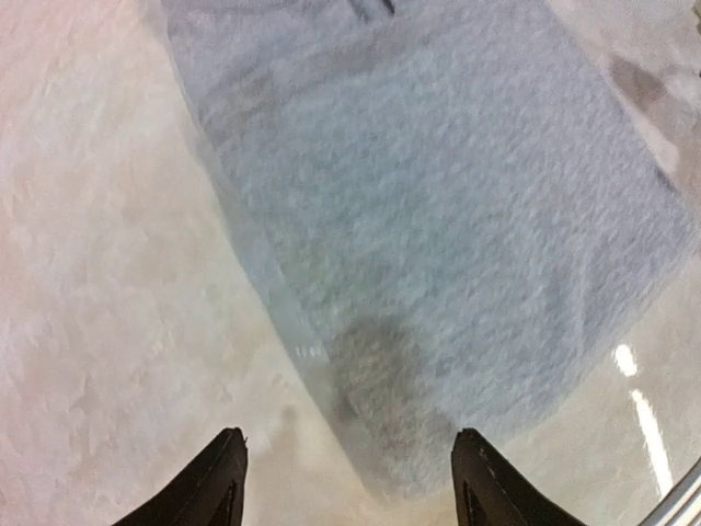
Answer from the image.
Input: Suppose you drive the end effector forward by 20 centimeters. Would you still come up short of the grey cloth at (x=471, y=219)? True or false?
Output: false
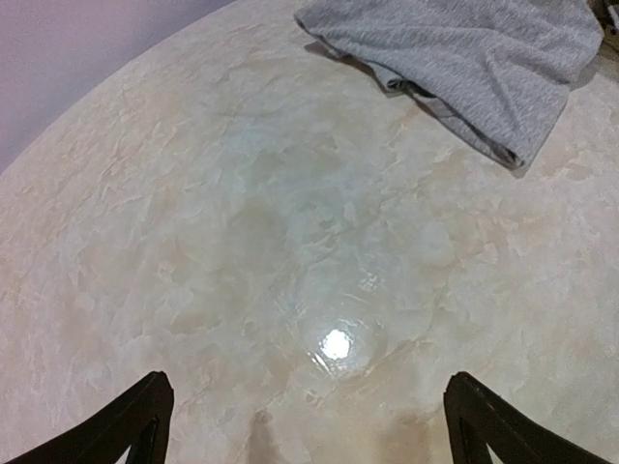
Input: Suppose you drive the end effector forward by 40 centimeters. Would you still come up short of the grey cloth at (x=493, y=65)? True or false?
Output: false
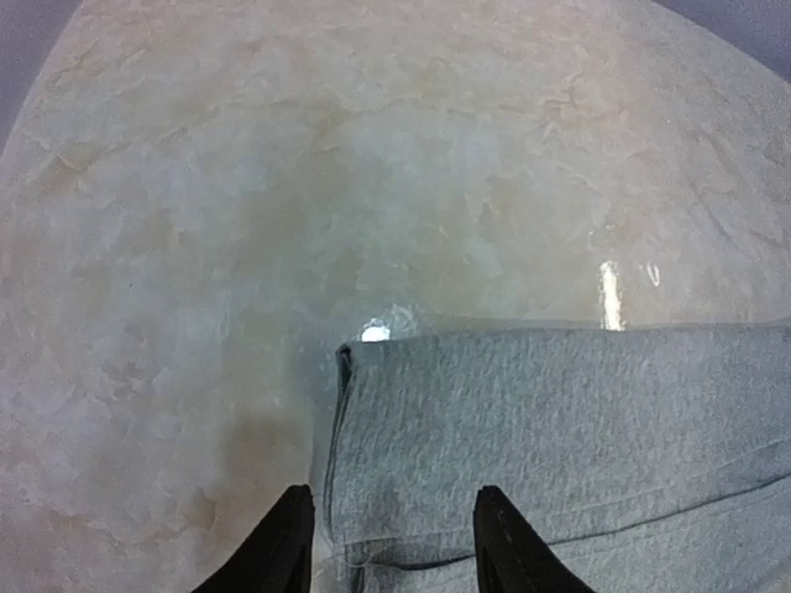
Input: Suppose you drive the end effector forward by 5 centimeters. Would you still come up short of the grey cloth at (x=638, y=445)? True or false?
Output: true
